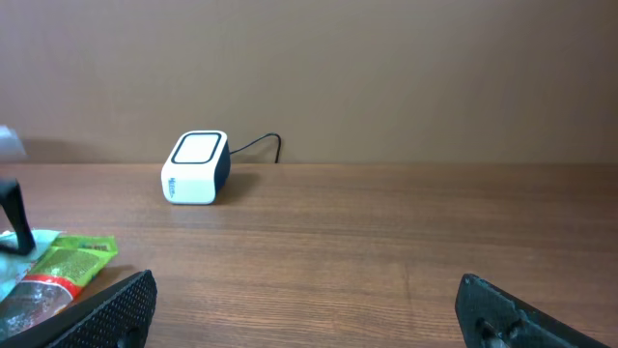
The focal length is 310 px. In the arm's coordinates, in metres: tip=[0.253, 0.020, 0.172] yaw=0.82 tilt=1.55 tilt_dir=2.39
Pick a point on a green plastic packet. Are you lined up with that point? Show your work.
Green plastic packet: at (78, 254)
Spot straight below the gripper: below the picture
Gap right in the picture ≈ -0.263 m
Gap up in the picture ≈ 0.204 m
Picture right, in the arm's axes = (cos(yaw), sin(yaw)) = (cos(0.82), sin(0.82)) = (0.682, 0.731)
Picture up, in the arm's axes = (-sin(yaw), cos(yaw)) = (-0.731, 0.682)
Move = gap right × picture right + gap up × picture up = -0.263 × (0.682, 0.731) + 0.204 × (-0.731, 0.682) = (-0.328, -0.053) m
Target = tip + move = (0.253, 0.020) + (-0.328, -0.053) = (-0.075, -0.033) m
Distance to move = √((-0.328)² + (-0.053)²) = 0.332 m
Lined up (within 0.02 m)? 0.332 ≥ 0.02, so no
